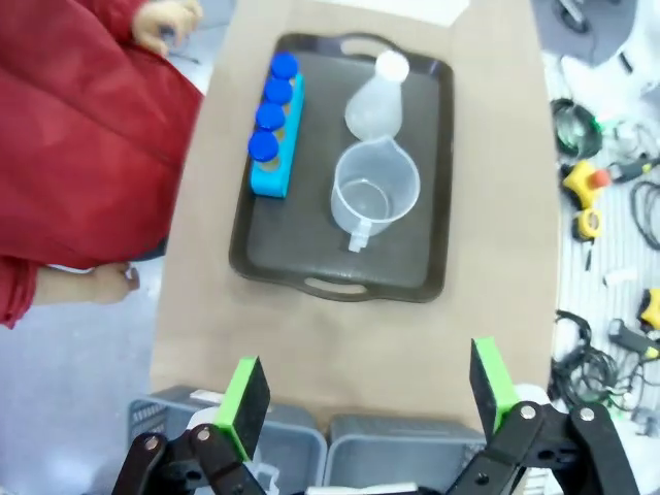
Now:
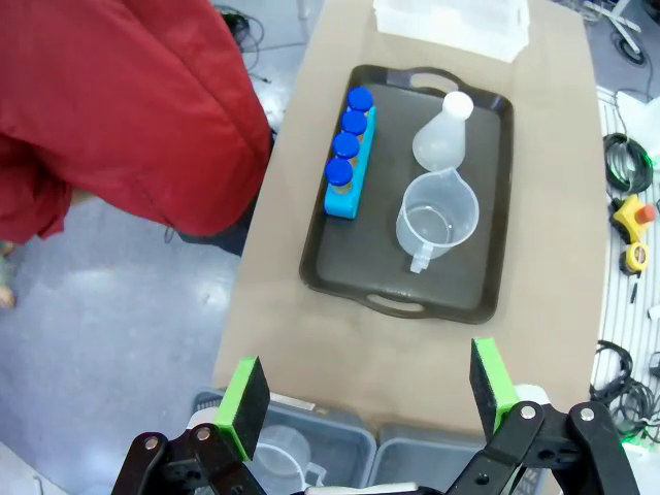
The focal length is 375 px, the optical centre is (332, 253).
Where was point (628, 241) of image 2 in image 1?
[580, 208]
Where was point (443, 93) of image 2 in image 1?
[376, 57]
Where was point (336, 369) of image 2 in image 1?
[278, 362]
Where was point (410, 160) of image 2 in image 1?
[343, 130]
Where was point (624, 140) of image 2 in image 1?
[570, 106]
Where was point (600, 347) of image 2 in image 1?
[557, 317]
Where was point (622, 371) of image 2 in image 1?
[581, 340]
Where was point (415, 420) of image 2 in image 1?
[367, 409]
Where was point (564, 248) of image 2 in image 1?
[514, 216]
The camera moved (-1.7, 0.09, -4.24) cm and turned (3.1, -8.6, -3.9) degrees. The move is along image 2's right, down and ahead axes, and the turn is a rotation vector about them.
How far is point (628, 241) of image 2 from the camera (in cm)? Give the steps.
In image 1: (580, 208)
Lens distortion: too large to triangulate
Depth: about 65.1 cm
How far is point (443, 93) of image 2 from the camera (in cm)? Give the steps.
In image 1: (376, 57)
Lens distortion: too large to triangulate
Depth: about 59.4 cm
